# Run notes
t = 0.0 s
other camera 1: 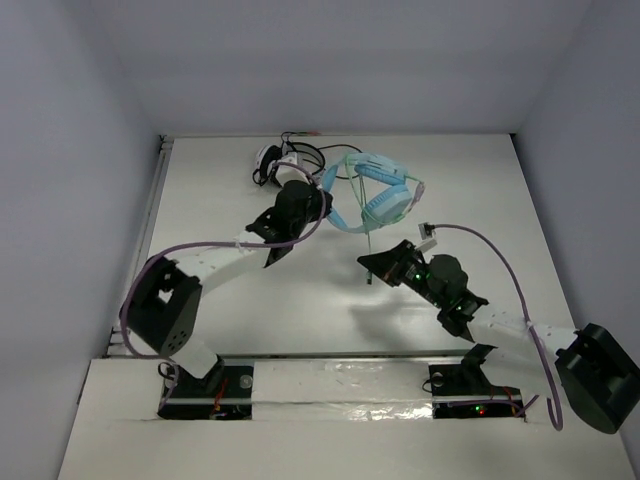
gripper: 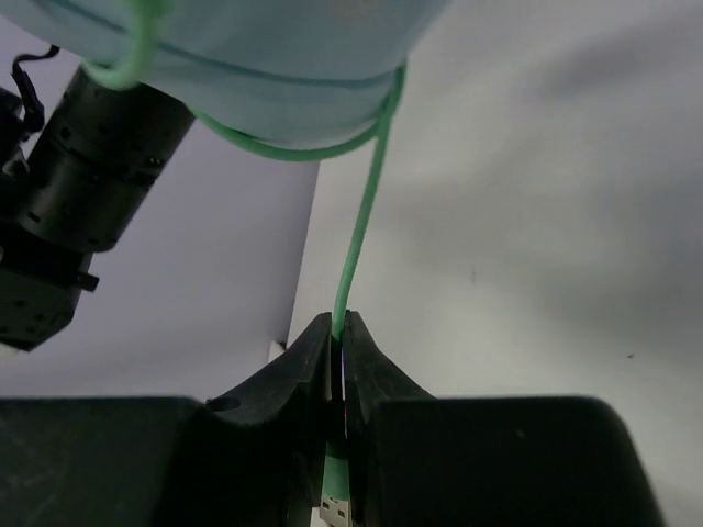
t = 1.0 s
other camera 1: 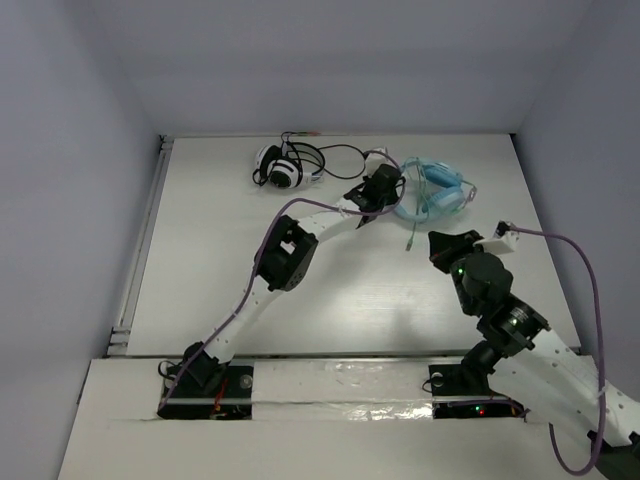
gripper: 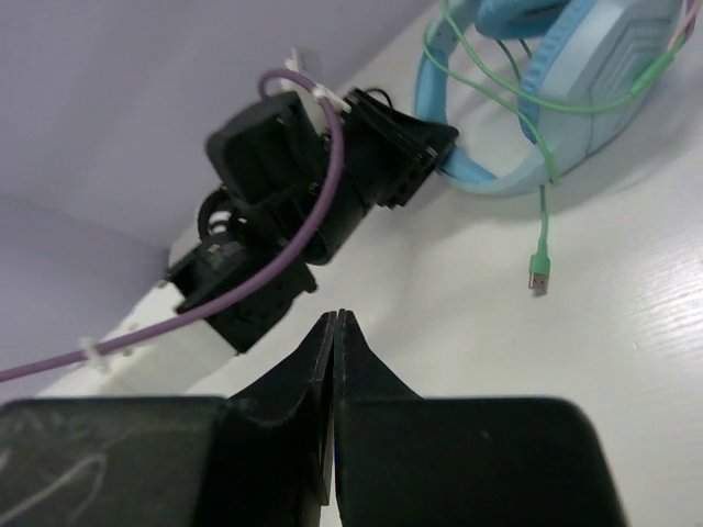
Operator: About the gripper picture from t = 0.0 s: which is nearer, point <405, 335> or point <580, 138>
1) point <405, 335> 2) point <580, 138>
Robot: 2
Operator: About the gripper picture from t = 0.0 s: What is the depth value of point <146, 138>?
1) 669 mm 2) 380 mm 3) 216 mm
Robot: 3
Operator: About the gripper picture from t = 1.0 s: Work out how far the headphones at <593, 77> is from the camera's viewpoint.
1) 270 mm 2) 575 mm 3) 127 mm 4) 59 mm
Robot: 1
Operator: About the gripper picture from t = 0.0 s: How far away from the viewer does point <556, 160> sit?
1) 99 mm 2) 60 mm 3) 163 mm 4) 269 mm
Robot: 4
